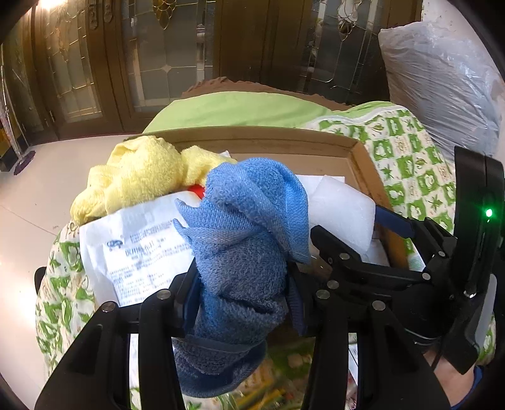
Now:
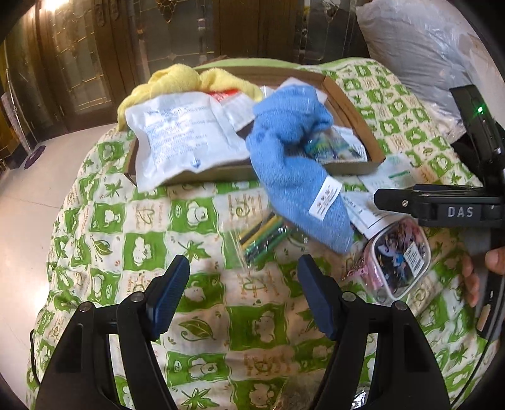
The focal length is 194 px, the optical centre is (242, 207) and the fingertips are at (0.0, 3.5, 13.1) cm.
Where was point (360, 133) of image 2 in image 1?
[386, 232]
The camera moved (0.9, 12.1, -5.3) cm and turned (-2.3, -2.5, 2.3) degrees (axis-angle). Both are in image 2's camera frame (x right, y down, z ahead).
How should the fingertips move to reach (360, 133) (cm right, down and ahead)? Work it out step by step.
Same point in image 1: (386, 232)
Lens distortion: too large to triangulate
Depth by eye ≈ 20.6 cm
Right of the camera ≈ 15.5 cm
Down from the camera ≈ -9.7 cm
From the fingertips = (right, down, depth) - fingertips = (15.5, -9.7, 20.6) - (0.0, 3.5, 13.1) = (15.5, -13.2, 7.5) cm
Would the fingertips close on that exact spot? no
